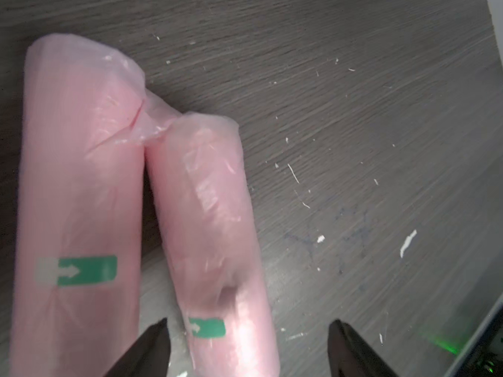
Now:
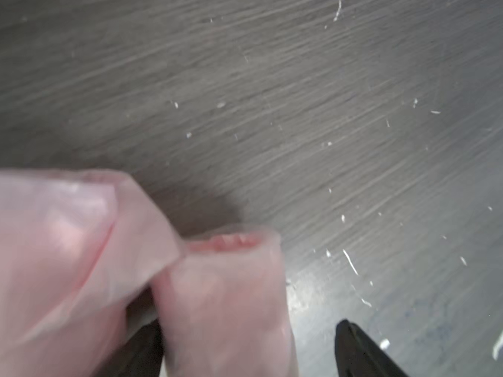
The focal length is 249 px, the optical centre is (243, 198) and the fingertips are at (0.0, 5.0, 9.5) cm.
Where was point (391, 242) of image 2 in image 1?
[323, 162]
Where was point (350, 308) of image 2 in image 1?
[294, 208]
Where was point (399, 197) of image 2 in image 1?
[327, 129]
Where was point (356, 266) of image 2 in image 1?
[297, 177]
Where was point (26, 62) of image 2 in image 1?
out of view
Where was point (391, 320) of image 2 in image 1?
[325, 221]
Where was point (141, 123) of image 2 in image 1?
[131, 48]
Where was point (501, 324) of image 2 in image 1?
[405, 231]
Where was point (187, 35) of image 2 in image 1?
out of view
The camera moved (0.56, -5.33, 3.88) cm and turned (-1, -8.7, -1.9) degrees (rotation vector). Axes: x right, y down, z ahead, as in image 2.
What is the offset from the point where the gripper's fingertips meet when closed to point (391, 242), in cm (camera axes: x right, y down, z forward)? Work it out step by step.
Match in image 1: (323, 162)
Lens distortion: small
With the camera's turn undone = (323, 162) rotated by (1, 8.7, 1.9) degrees = (369, 159)
Shift in y = 159 - 242 = -83 px
Pixels from centre = 159 - 198 = -39 px
Depth = (focal length · move down - pixels from centre · move ahead) / shift = (249 · (-5.33) - (-39) · 3.88) / (-83) = (-1327.17 - (-151.32)) / (-83) = -1175.85 / (-83) = 14.2 cm
Right of the camera ≈ 8.4 cm
Down from the camera ≈ 2.3 cm
Offset = (right, down, depth) - fingertips = (8.4, 2.3, 14.2) - (0.0, 5.0, 9.5) = (8.4, -2.7, 4.7) cm
Is that point where the fingertips would close? no
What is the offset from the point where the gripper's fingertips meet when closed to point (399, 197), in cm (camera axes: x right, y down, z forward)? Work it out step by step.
Match in image 1: (327, 129)
Lens distortion: small, but non-square pixels can throw off triangulation
Depth by eye ≈ 15.2 cm
Right of the camera = (x - centre x) · depth / focal length = (399 - 243) · 15.2 / 249 = 9.5 cm
Down from the camera = (y - centre y) · depth / focal length = (197 - 198) · 15.2 / 249 = -0.1 cm
Offset = (right, down, depth) - fingertips = (9.5, -0.1, 15.2) - (0.0, 5.0, 9.5) = (9.5, -5.1, 5.7) cm
Is that point where the fingertips would close? no
